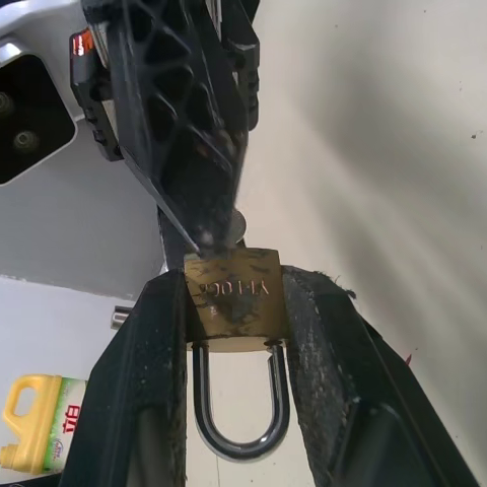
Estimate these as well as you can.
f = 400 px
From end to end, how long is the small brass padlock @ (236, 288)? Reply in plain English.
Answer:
It's about 0.046 meters long.
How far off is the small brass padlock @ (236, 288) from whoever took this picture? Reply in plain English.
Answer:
Estimated at 0.091 meters.
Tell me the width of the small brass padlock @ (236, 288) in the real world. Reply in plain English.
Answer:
Something like 0.021 meters.
